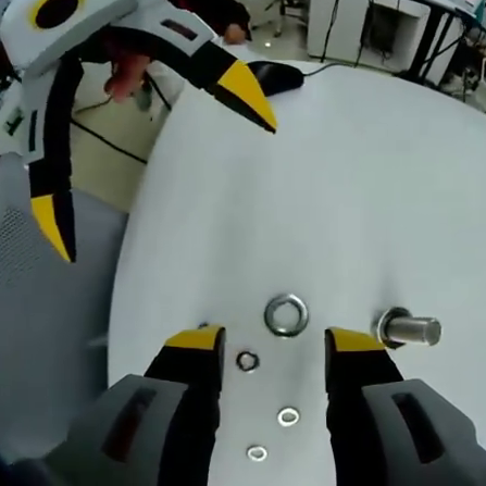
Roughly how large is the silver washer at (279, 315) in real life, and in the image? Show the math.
Actual size ≈ 3.6 cm
Edge pixels: (264, 315), (308, 315)
Apparent size = 308 − 264 = 44 px
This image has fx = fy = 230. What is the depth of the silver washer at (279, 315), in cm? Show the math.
Depth = focal length × actual size / apparent size = 230 × 3.6 / 44 = 18.8 cm
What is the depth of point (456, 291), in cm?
17.0
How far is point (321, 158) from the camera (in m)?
0.227
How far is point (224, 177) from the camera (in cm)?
22.6
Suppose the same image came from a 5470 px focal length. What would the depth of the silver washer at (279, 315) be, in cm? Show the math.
Depth = focal length × actual size / apparent size = 5470 × 3.6 / 44 = 447.5 cm
